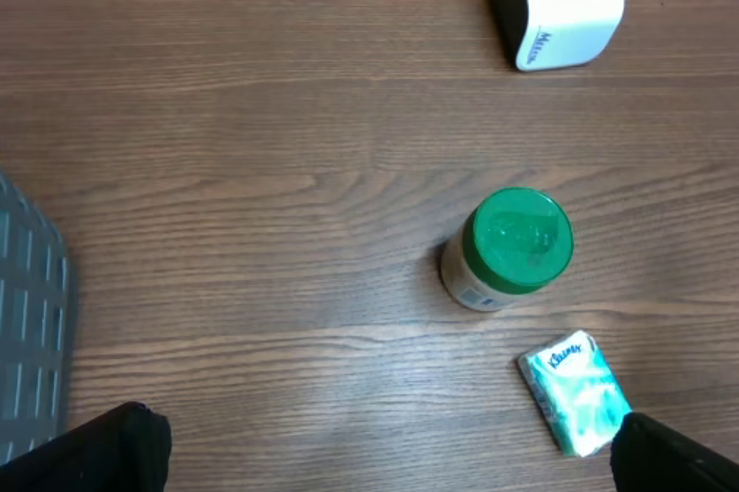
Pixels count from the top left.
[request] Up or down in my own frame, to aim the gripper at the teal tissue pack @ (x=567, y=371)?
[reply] down
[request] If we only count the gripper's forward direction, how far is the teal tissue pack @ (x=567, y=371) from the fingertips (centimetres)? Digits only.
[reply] 19
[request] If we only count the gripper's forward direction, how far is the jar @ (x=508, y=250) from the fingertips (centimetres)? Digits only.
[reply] 19
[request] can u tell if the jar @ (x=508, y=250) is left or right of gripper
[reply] right
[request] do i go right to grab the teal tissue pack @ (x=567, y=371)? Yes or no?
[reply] yes
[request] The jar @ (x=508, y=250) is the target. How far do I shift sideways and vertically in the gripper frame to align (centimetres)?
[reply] right 7, then down 5
